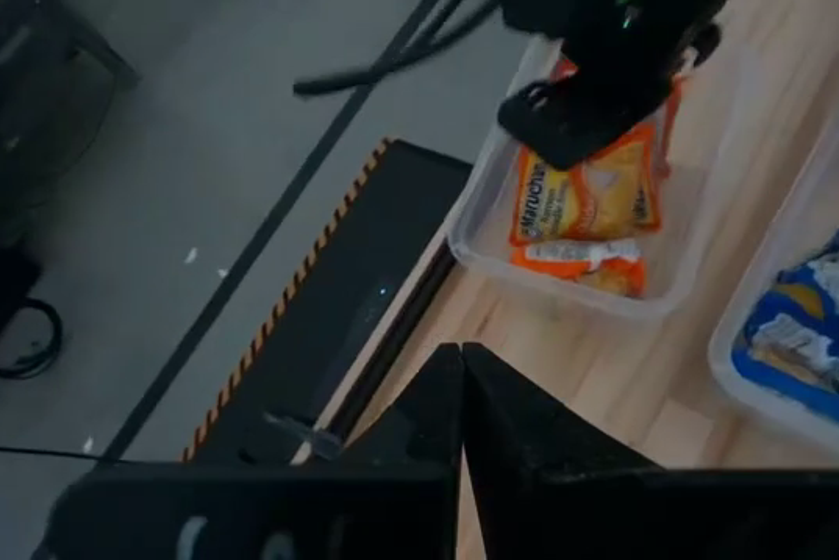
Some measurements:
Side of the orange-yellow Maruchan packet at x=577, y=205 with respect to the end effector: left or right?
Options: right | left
right
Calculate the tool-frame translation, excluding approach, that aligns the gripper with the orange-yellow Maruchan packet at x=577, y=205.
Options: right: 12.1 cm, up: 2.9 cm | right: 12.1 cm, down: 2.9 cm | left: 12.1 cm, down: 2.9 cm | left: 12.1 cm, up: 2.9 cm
right: 12.1 cm, down: 2.9 cm
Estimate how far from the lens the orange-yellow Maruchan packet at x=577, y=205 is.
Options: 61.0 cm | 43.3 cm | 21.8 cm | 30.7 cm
43.3 cm
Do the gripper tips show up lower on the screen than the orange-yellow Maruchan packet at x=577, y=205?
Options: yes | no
yes
